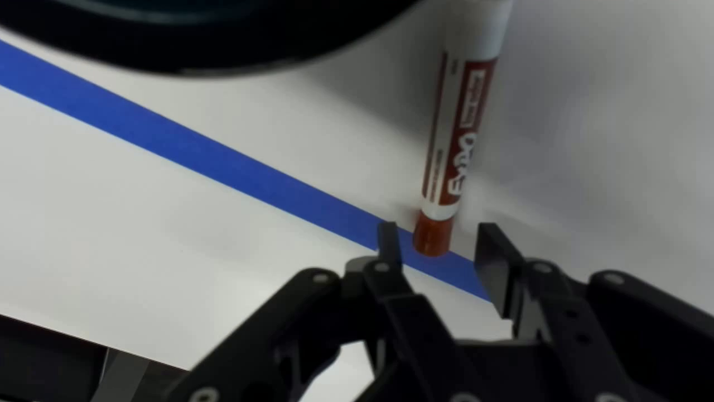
How far off is the marker located at (461, 133) from whoever took this picture?
5.6 in
Distance from camera to the spot at (263, 297) minus distance to the spot at (494, 199): what is it?
2.8 in
Let me know the depth of the spot at (95, 124).
7.1 in
Please report the distance between the lens and the spot at (334, 143).
7.0 in
Please report how much more distance separates the camera from the spot at (245, 175) than from the spot at (353, 114).
1.1 in
Along the viewing direction, how far away is the spot at (588, 170)?
6.9 in
Checking: how far is the spot at (353, 114) from the spot at (334, 143)?
0.7 in
